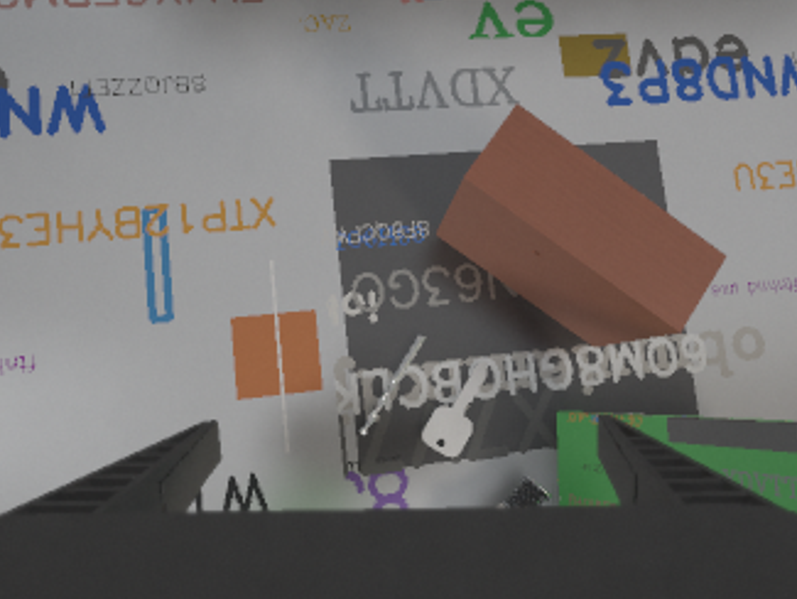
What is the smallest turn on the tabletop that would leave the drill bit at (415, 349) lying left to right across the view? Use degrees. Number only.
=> 58
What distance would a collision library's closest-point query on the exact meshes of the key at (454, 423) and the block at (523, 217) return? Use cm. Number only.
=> 3.8
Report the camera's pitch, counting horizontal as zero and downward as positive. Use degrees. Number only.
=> 82
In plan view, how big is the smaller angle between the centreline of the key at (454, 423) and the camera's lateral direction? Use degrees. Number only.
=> 58
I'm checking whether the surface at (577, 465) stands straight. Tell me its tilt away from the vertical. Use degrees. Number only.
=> 23
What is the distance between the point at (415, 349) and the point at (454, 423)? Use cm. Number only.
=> 4.0
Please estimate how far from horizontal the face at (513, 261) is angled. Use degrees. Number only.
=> 90
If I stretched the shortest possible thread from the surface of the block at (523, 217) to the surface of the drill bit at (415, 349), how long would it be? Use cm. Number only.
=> 4.5
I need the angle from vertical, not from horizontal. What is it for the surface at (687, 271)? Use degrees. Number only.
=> 90
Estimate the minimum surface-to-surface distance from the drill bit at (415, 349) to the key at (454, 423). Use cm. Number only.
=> 2.2
